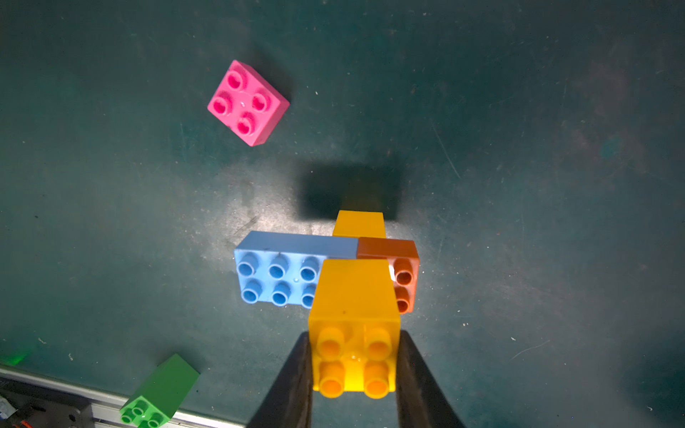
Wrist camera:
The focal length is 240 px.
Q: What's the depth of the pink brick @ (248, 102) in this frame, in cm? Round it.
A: 14 centimetres
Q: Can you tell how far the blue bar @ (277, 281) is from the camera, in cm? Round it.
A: 13 centimetres
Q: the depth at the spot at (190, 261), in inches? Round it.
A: 8 inches
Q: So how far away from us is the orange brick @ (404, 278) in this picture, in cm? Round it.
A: 12 centimetres
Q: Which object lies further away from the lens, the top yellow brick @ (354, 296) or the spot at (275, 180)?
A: The spot at (275, 180)
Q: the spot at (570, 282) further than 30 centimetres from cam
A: No
